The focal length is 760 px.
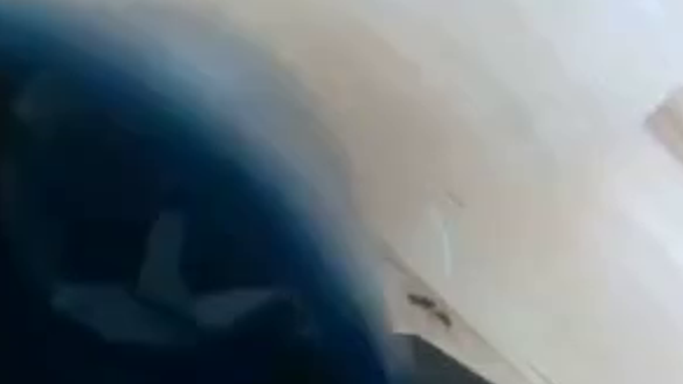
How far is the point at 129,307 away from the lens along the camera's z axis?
0.153 m

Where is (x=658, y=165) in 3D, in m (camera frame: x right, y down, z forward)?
(0.060, -0.005, 0.150)

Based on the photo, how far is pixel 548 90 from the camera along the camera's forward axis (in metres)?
0.146

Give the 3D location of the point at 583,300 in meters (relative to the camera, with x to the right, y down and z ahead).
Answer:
(0.048, 0.022, 0.155)

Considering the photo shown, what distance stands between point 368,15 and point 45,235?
0.249 feet

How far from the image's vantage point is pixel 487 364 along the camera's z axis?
0.158m

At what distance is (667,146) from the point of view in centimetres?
14.9

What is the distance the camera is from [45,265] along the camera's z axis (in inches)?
5.85

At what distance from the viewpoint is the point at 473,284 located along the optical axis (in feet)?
0.504

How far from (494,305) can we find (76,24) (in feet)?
0.320

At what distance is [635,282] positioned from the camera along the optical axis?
0.508ft

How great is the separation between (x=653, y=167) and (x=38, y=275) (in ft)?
0.401

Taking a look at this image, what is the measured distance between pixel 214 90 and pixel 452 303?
0.063 meters

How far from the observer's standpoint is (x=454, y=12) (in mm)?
142

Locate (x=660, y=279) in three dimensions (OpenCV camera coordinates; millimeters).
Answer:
(63, 18, 155)

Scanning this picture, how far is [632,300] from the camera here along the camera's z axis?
15.6 cm

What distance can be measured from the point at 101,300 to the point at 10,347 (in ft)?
0.071
